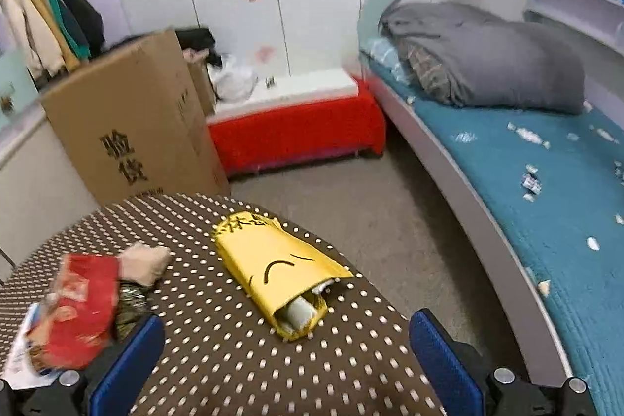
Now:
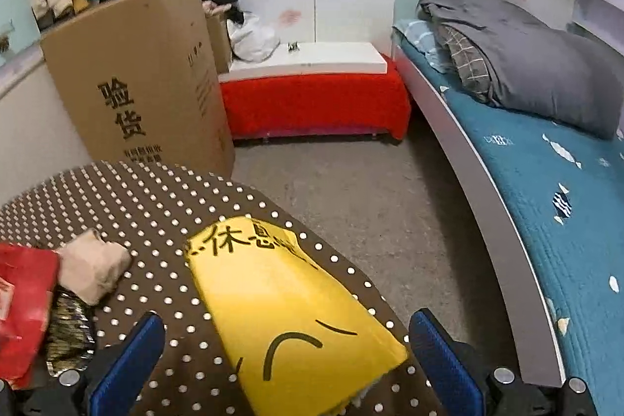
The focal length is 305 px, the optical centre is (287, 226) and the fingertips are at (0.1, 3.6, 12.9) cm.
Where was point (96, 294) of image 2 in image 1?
[152, 279]
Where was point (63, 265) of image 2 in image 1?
[122, 265]
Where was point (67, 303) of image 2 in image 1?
[129, 289]
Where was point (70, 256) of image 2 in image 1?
[127, 258]
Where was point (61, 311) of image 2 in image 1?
[125, 294]
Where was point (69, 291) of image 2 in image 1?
[130, 280]
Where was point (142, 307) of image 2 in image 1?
[184, 285]
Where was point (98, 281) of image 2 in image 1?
[152, 270]
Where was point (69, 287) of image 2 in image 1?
[130, 277]
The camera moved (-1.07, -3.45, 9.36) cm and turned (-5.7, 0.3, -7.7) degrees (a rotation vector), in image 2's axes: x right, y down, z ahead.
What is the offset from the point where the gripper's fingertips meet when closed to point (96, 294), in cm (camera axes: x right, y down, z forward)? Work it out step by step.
In image 1: (152, 279)
Lens distortion: too large to triangulate
Depth by eye ≈ 14.9 cm
Right of the camera ≈ -11.2 cm
Down from the camera ≈ 3.9 cm
From the fingertips = (right, down, depth) - fingertips = (-11.2, 3.9, 14.9) - (0.1, 3.6, 12.9) = (-11.3, 0.3, 2.0) cm
Would closing now pinch that exact spot? no
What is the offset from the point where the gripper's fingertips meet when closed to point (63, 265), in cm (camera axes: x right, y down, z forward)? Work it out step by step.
In image 1: (122, 265)
Lens distortion: too large to triangulate
Depth by eye ≈ 15.4 cm
Right of the camera ≈ -14.3 cm
Down from the camera ≈ 2.5 cm
From the fingertips = (right, down, depth) - fingertips = (-14.3, 2.5, 15.4) - (0.1, 3.6, 12.9) = (-14.4, -1.1, 2.5) cm
Would closing now pinch that exact spot? no
